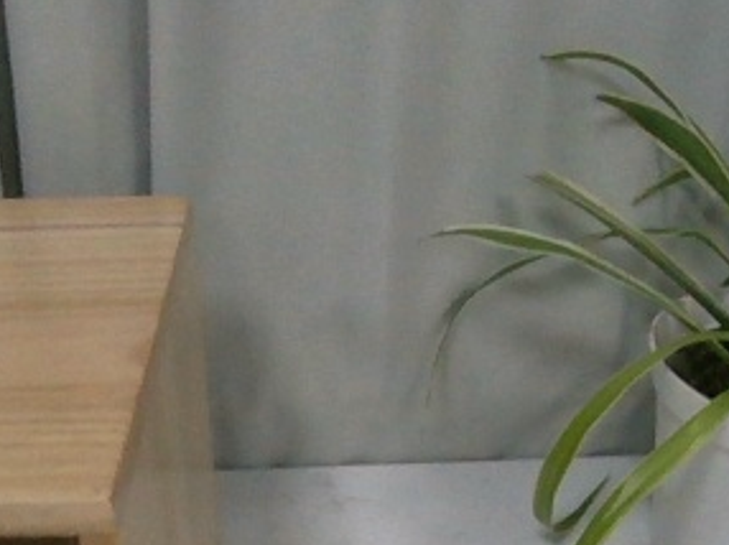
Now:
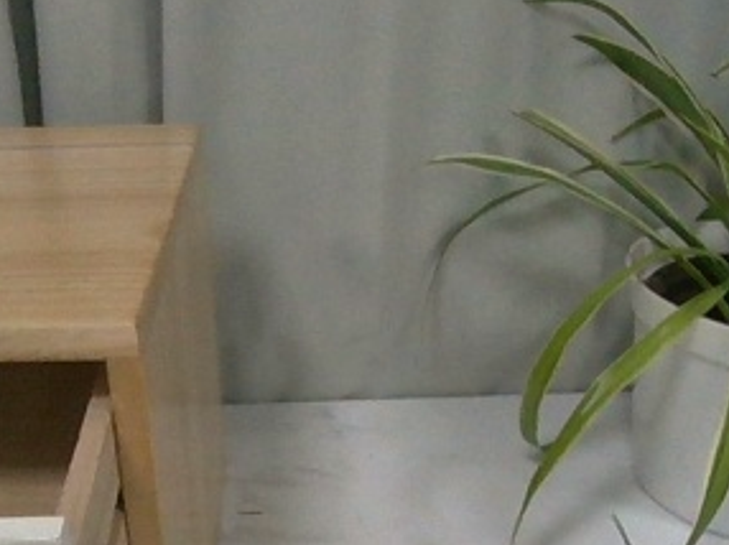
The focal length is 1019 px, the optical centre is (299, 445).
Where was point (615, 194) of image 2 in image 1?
[636, 265]
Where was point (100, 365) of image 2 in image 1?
[72, 540]
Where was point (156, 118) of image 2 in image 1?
[143, 187]
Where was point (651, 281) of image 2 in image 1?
[675, 359]
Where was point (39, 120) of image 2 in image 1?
[18, 190]
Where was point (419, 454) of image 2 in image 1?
[426, 532]
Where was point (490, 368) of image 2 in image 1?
[501, 432]
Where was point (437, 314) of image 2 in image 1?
[445, 380]
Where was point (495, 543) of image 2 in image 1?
out of view
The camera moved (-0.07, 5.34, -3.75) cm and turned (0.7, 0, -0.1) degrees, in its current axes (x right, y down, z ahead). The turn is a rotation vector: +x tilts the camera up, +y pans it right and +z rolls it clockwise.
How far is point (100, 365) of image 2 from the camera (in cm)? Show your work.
Match in image 1: (72, 540)
Lens distortion: small
Without the rotation = (72, 540) rotated by (-0.7, 0, 0.1) degrees = (72, 552)
Disparity in y = 552 − 365 = 187 px
Pixels from centre = 552 − 445 = 107 px
Depth = (focal length × move down − pixels from centre × move ahead) ÷ disparity = (1019 × 5.34 − 107 × (-3.75)) ÷ 187 = (5441.46 − (-401.25)) ÷ 187 = 5842.71 ÷ 187 = 31.2 cm
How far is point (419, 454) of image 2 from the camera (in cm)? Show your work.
Match in image 1: (426, 532)
Lens distortion: small
Without the rotation = (426, 532) rotated by (-0.7, 0, 0.1) degrees = (426, 545)
Disparity in y = 545 − 454 = 91 px
Pixels from centre = 545 − 445 = 100 px
Depth = (focal length × move down − pixels from centre × move ahead) ÷ disparity = (1019 × 5.34 − 100 × (-3.75)) ÷ 91 = (5441.46 − (-375)) ÷ 91 = 5816.46 ÷ 91 = 63.9 cm
